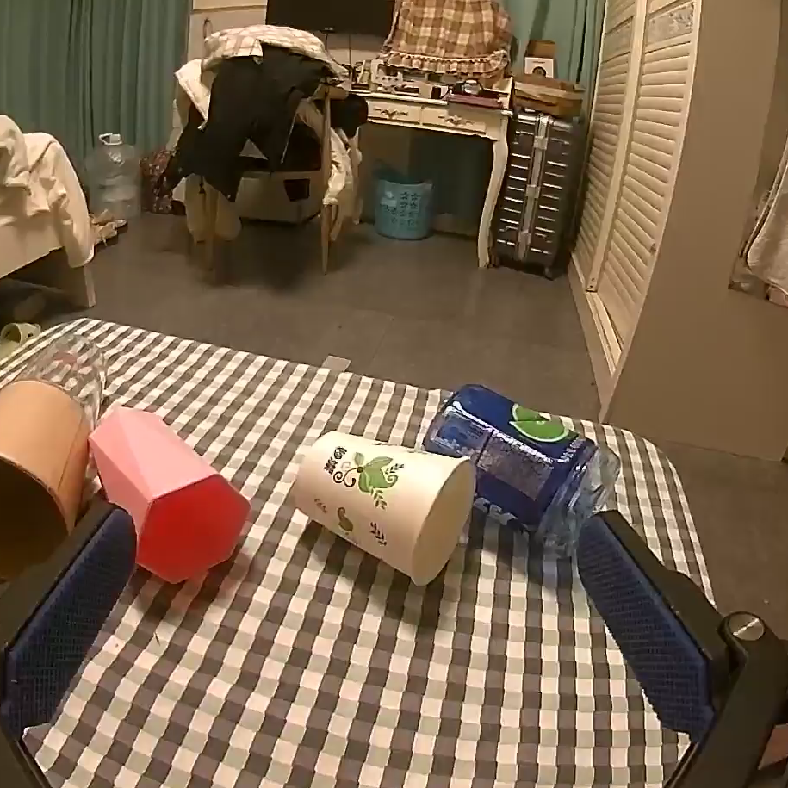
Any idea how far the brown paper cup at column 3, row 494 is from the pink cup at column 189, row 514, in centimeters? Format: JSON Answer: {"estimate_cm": 13.2}
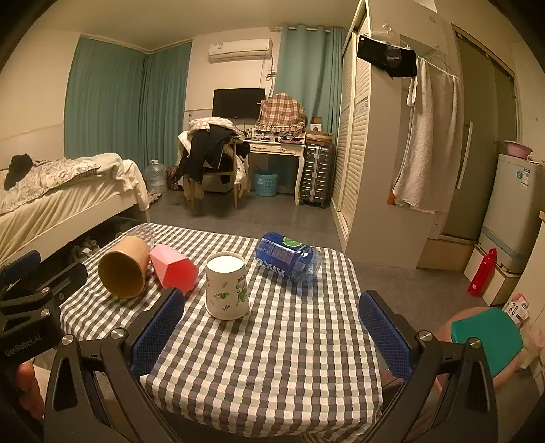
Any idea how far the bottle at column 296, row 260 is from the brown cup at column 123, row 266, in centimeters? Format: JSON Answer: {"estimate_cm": 31.9}
